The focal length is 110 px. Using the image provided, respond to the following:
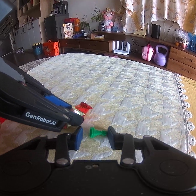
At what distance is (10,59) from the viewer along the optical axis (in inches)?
106.65

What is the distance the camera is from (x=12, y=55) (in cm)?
325.1

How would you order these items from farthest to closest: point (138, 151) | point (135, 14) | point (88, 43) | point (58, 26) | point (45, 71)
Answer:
point (58, 26) > point (88, 43) > point (135, 14) > point (45, 71) > point (138, 151)

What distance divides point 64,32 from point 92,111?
218.6cm

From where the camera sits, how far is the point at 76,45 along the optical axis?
1831 mm

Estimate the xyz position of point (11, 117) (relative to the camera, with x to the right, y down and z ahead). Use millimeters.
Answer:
(-64, 13, 63)

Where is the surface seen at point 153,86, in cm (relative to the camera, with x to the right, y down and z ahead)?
(14.5, -3.2, 26.9)

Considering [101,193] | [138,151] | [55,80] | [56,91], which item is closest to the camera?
[101,193]

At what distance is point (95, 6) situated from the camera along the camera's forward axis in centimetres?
149.7

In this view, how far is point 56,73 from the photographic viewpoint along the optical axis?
0.338m

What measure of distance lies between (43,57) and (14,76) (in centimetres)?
246.5

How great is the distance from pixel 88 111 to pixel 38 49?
289.7 centimetres

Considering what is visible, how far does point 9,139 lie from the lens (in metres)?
0.146

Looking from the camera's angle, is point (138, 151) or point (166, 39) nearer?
point (138, 151)

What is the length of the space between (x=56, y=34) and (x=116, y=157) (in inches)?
95.78

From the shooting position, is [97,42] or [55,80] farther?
[97,42]

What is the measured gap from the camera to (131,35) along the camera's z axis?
132.1 cm

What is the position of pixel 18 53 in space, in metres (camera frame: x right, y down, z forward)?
(-2.922, -1.696, 3.158)

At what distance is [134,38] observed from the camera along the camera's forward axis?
154.3cm

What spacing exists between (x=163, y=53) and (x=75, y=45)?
4.757 ft

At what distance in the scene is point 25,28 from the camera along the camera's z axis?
2.466 meters

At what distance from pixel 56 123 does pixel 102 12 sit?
2003 millimetres

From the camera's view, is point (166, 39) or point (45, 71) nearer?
point (45, 71)
